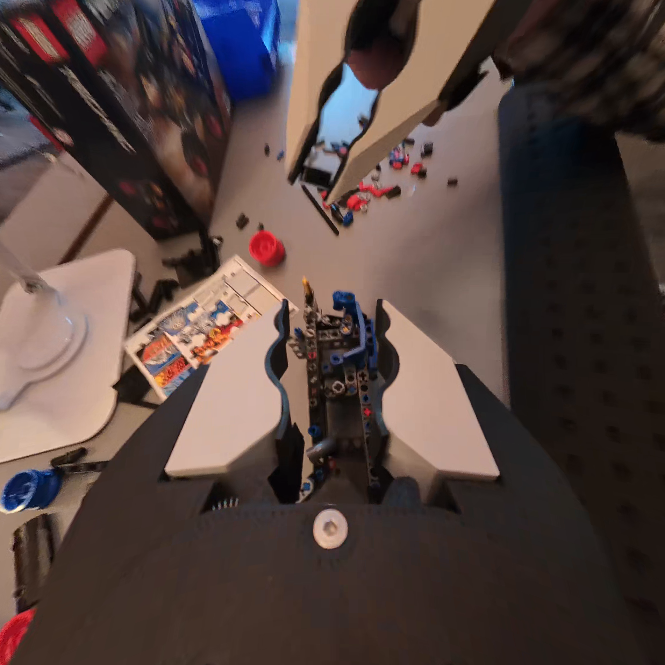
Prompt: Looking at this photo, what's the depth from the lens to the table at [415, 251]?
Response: It's about 11.0 inches away.

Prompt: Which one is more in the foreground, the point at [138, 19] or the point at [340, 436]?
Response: I'd say the point at [340, 436].

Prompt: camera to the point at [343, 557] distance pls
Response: Maybe 1.8 inches.

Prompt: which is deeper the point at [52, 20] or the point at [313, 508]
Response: I'd go with the point at [52, 20].

